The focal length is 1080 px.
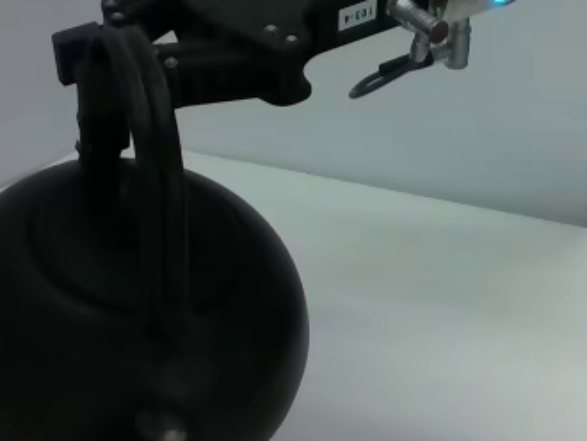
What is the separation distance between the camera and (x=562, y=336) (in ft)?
2.079

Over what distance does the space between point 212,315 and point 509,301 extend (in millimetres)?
370

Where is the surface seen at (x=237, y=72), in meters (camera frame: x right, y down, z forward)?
(-0.020, -0.052, 0.378)

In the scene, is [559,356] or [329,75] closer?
[559,356]

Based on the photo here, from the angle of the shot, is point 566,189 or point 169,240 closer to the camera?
point 169,240

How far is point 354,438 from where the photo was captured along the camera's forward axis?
50.8 cm

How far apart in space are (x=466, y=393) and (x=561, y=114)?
333mm

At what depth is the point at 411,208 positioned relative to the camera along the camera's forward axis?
827 millimetres

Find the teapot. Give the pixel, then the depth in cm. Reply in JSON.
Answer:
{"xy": [120, 352], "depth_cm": 32.9}

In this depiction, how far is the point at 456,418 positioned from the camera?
20.98 inches

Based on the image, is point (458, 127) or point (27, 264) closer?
point (27, 264)

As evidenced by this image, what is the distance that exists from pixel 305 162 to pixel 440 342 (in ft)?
1.023

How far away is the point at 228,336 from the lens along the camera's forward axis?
1.133ft

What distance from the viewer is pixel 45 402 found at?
0.327 metres

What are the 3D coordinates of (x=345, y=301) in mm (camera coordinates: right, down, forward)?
(31, 48, 650)

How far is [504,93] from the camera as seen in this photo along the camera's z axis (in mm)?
828

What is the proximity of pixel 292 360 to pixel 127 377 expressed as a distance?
0.212 ft

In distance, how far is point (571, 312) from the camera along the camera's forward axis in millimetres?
669
